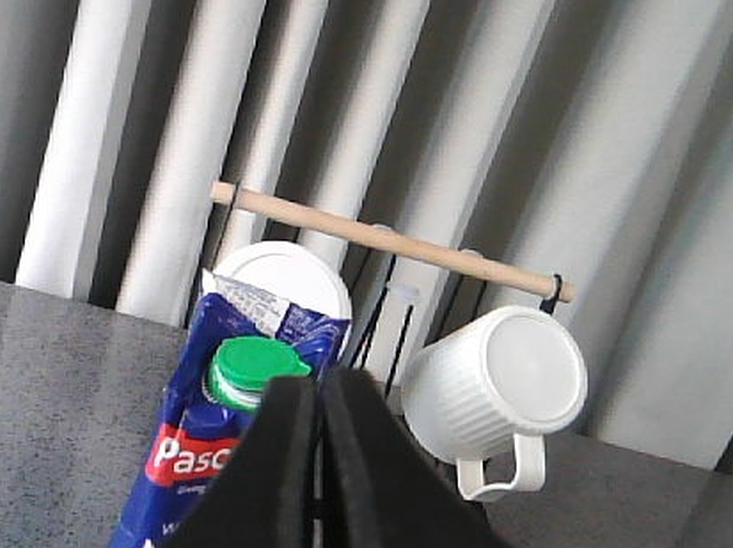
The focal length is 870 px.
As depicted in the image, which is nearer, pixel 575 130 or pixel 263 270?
pixel 263 270

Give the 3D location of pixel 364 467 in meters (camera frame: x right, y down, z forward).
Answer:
(0.000, 0.019, 0.089)

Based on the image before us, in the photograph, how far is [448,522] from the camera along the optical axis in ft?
0.260

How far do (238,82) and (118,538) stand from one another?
0.415 m

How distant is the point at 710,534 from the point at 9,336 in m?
0.562

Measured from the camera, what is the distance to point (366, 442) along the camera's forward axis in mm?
94

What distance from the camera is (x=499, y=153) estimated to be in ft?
2.378

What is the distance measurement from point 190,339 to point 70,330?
39.4 cm

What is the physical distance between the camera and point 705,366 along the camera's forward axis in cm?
78.3

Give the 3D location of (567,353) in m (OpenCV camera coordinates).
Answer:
(0.120, 0.047, 0.533)

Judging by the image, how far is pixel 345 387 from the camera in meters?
0.109

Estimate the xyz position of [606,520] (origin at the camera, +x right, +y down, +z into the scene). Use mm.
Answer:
(180, 185, 683)

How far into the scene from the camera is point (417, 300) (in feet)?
1.725

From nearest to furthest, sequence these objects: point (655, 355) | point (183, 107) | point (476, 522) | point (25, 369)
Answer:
1. point (476, 522)
2. point (25, 369)
3. point (183, 107)
4. point (655, 355)

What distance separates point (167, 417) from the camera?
0.299 meters

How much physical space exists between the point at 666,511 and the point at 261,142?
43.7cm

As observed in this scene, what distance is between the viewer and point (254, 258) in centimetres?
50.3

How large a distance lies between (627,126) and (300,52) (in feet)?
0.841

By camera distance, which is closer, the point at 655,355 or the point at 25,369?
the point at 25,369

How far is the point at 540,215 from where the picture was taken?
728 mm

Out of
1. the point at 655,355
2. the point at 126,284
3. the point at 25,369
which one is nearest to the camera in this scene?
the point at 25,369

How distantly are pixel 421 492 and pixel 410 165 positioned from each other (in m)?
0.636

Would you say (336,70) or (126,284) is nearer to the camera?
(336,70)
